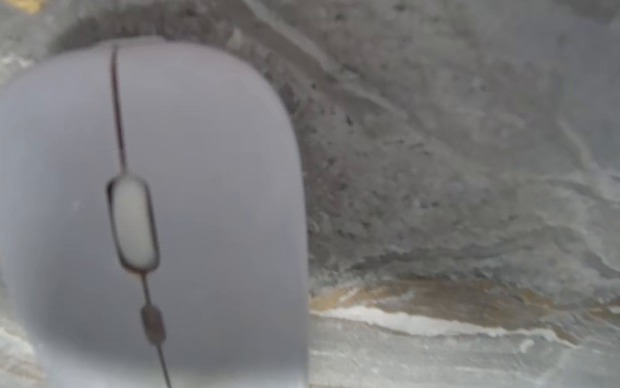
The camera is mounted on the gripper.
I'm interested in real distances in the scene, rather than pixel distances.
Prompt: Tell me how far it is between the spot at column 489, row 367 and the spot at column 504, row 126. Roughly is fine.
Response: 8 centimeters

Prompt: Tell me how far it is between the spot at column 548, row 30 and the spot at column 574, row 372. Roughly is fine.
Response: 10 centimeters

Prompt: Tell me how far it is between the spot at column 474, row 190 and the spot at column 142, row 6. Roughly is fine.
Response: 8 centimeters

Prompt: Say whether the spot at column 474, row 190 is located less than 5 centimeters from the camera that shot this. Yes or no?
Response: No

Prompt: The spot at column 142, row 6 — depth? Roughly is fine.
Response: 7 centimeters

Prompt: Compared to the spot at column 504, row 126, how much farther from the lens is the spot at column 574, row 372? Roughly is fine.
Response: 5 centimeters

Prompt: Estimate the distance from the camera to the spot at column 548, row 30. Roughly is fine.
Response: 8 centimeters

